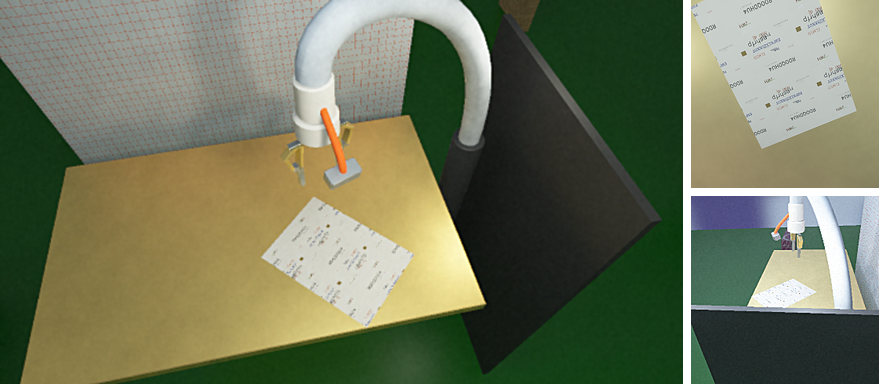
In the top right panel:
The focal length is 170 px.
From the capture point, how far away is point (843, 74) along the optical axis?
1.070 ft

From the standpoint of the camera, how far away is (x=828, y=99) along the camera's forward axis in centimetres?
33.6

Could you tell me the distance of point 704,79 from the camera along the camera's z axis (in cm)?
31.6

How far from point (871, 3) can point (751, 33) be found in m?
0.219

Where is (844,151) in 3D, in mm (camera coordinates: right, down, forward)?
(126, 123, 364)

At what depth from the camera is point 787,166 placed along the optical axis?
1.204 ft

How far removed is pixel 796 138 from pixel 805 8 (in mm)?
249

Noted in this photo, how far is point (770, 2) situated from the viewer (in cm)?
29.2

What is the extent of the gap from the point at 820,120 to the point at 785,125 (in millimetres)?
72

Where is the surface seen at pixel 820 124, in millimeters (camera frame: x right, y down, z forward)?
(72, 62, 347)

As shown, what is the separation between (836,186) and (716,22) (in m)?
0.419

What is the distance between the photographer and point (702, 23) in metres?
0.294

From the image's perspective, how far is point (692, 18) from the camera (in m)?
0.291

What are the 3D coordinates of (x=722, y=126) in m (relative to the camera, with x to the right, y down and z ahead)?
(-0.127, 0.066, 0.339)

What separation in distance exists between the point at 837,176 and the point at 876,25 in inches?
12.45

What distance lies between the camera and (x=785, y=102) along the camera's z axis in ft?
1.094

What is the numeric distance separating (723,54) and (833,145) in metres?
0.286

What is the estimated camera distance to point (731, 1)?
288 millimetres
